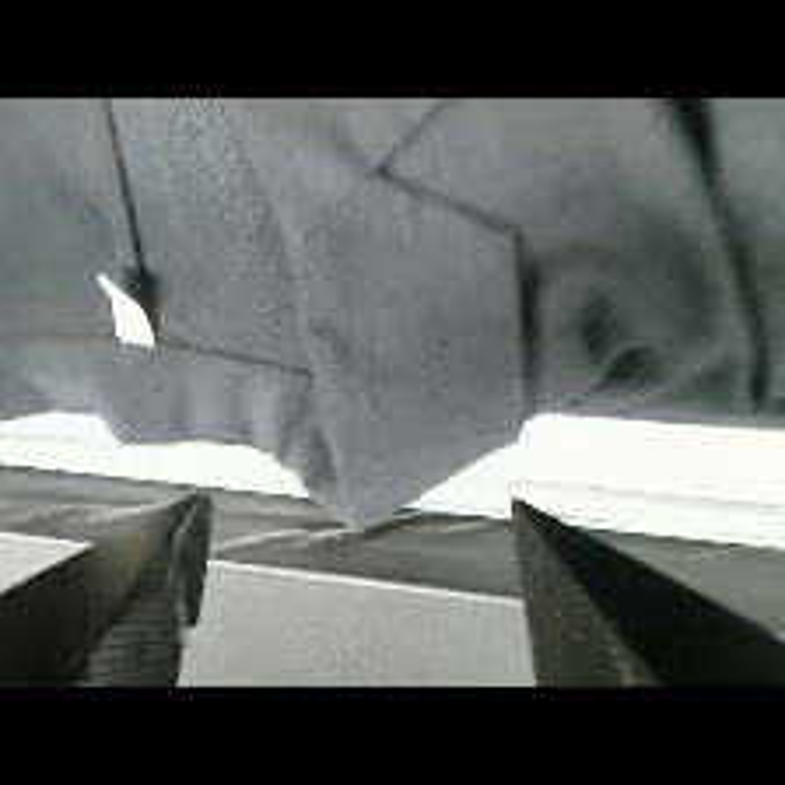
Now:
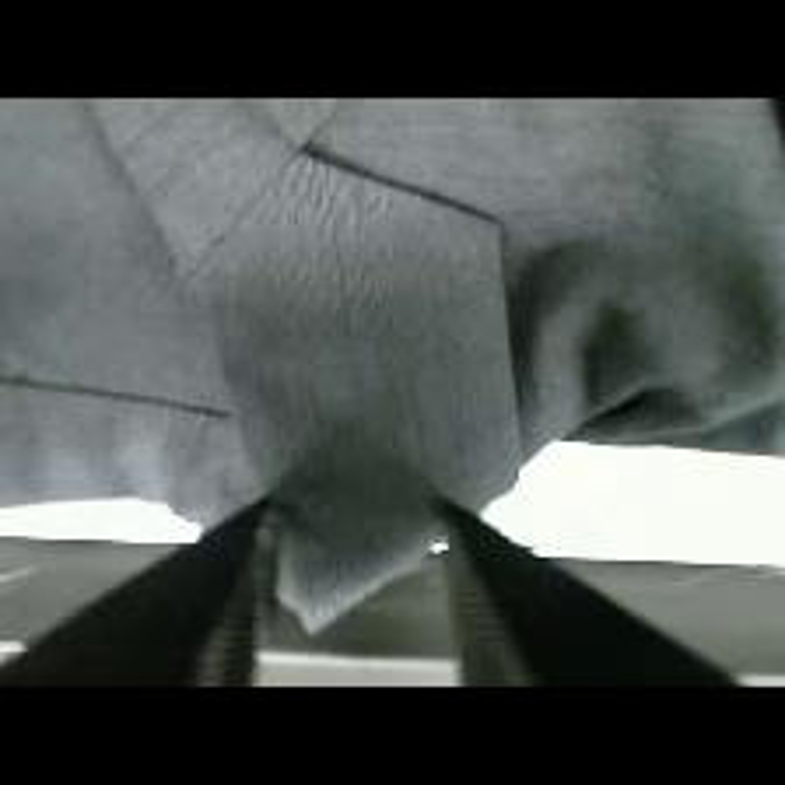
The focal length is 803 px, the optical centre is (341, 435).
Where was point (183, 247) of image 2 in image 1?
[288, 241]
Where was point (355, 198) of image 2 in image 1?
[408, 206]
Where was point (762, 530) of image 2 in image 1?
[766, 510]
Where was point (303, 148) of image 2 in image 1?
[376, 172]
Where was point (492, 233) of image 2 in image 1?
[509, 233]
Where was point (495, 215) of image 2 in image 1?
[511, 220]
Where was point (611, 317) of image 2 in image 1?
[601, 299]
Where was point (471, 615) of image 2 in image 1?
on the gripper
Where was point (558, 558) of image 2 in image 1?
[587, 527]
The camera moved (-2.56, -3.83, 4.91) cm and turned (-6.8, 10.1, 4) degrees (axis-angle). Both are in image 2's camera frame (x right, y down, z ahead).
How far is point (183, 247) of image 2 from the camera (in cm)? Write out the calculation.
Match in image 1: (288, 241)
Lens distortion: small
Without the rotation = (288, 241) rotated by (6.8, -10.1, -4) degrees = (120, 139)
Shift in y = 139 - 247 = -108 px
Pixels from centre = 139 - 435 = -296 px
Depth = (focal length × move down - pixels from centre × move ahead) / shift = (803 × (-3.83) - (-296) × 4.91) / (-108) = (-3075.49 - (-1453.36)) / (-108) = -1622.13 / (-108) = 15.0 cm
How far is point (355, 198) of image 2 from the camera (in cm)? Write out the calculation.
Match in image 1: (408, 206)
Lens distortion: small
Without the rotation = (408, 206) rotated by (6.8, -10.1, -4) degrees = (245, 99)
Shift in x = 245 - 355 = -110 px
Pixels from centre = 245 - 341 = -96 px
Depth = (focal length × move right - pixels from centre × move ahead) / shift = (803 × (-2.56) - (-96) × 4.91) / (-110) = (-2055.68 - (-471.36)) / (-110) = -1584.32 / (-110) = 14.4 cm
